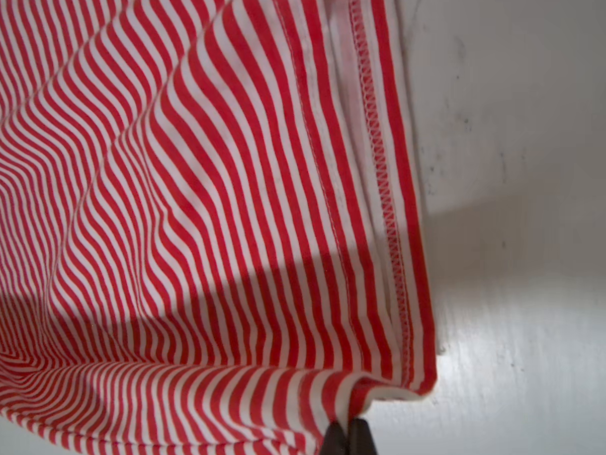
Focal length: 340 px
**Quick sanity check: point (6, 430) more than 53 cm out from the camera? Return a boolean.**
false

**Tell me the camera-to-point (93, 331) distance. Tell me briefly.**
Looking through the camera, point (93, 331) is about 23.5 cm away.

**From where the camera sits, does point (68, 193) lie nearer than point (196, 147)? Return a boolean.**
false

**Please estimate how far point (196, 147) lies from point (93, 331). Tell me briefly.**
Between point (196, 147) and point (93, 331), the distance is 14.8 cm.

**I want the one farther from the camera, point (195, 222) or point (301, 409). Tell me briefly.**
Between point (301, 409) and point (195, 222), the one that lies farther from the camera is point (195, 222).

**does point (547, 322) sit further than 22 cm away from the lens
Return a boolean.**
false

